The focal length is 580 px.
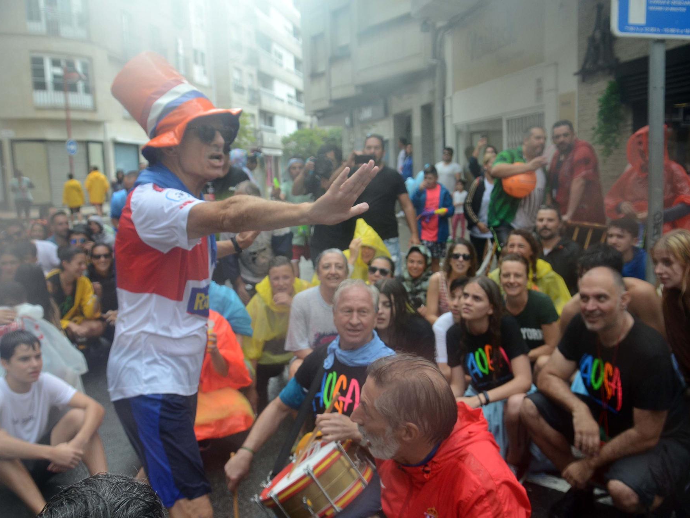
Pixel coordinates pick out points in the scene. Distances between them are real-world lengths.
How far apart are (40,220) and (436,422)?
133 inches

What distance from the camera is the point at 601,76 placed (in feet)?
17.6

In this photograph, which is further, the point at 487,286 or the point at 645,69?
the point at 645,69

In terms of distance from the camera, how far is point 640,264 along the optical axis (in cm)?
324

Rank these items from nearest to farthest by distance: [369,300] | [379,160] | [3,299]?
[369,300], [3,299], [379,160]

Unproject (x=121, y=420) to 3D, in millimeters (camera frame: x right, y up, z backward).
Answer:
(-662, -478, -1718)

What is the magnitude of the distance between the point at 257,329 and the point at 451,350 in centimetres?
135

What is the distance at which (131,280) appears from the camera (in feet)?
5.40

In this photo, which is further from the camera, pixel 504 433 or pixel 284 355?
pixel 284 355

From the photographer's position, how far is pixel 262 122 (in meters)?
6.29

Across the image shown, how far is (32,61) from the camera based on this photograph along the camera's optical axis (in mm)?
1985

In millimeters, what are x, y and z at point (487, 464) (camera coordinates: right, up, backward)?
(327, -469, -1319)

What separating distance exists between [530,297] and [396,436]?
190 centimetres

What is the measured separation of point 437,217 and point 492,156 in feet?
3.10

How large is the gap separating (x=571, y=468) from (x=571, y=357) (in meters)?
0.45

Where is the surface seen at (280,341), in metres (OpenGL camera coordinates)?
(-0.41, -0.52, -3.65)

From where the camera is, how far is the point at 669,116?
480 cm

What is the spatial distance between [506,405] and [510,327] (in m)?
0.35

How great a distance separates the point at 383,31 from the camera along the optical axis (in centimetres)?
1011

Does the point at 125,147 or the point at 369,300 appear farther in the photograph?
the point at 125,147

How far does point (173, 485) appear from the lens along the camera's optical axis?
5.47ft

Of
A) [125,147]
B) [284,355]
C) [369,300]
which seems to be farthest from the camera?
[284,355]

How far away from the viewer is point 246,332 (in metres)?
3.48
